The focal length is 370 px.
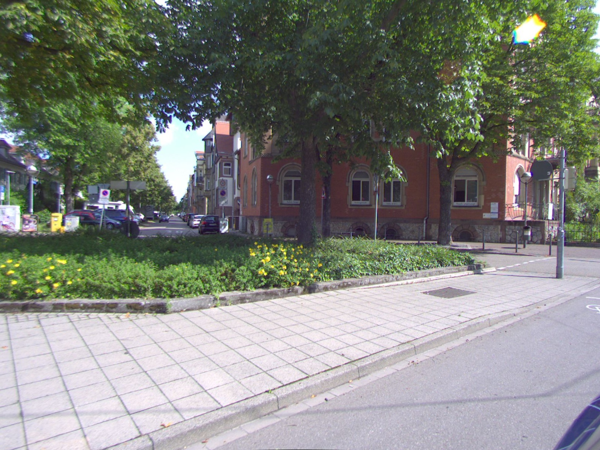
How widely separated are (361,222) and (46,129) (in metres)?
33.1

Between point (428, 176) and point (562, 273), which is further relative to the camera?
point (428, 176)

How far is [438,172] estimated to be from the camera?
2313cm

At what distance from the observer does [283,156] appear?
854 inches

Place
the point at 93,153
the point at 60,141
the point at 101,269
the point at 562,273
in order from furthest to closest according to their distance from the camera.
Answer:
the point at 93,153 > the point at 60,141 > the point at 562,273 > the point at 101,269

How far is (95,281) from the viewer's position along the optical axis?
5.14 m

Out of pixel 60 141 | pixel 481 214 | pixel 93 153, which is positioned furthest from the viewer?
pixel 93 153

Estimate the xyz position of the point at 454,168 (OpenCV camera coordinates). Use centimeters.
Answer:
(843, -297, 2027)

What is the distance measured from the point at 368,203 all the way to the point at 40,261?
21.2m

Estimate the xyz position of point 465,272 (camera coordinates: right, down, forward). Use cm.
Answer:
(455, 127, 1025)

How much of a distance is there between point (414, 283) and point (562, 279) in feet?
15.6

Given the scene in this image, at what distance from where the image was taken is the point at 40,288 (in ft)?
15.9

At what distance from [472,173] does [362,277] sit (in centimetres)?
1821

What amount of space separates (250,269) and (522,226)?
67.4 feet

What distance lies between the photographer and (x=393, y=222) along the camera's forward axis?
23919mm

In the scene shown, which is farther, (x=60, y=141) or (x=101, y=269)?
(x=60, y=141)

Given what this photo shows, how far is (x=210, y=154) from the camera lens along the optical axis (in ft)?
198

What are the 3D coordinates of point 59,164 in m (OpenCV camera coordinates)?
(-25.23, -6.13, 39.00)

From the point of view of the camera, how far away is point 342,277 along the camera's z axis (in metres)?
7.52

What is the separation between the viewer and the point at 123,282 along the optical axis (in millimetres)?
5370

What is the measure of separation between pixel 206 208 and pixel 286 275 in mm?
70054

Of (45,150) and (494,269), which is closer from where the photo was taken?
(494,269)

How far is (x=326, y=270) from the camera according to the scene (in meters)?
7.38
